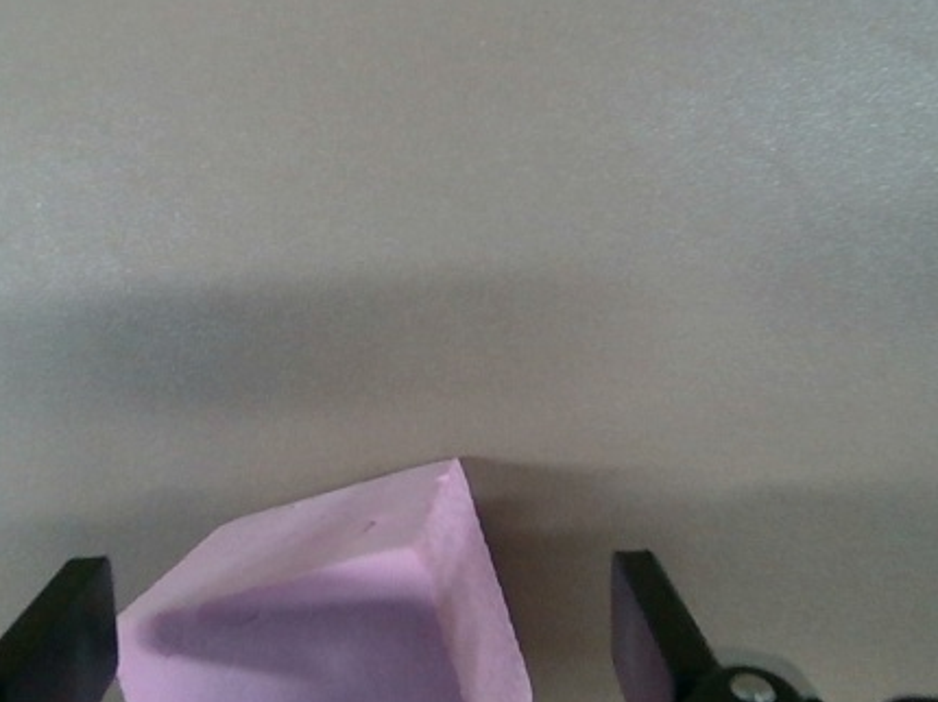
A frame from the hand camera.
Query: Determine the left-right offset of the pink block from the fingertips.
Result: 0.4 cm to the left.
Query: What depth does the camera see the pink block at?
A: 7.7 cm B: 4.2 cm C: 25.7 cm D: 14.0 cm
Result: D: 14.0 cm
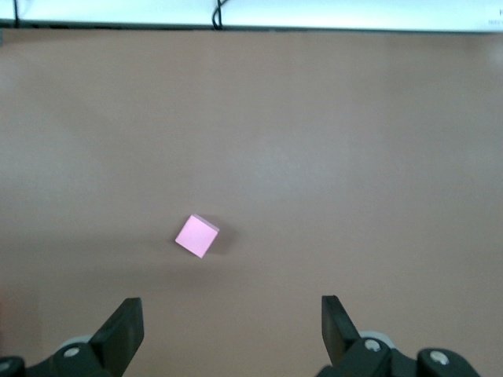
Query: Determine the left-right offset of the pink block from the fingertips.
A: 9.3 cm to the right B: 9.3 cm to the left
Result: B: 9.3 cm to the left
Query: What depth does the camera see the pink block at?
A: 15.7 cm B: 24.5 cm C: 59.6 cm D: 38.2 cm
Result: C: 59.6 cm
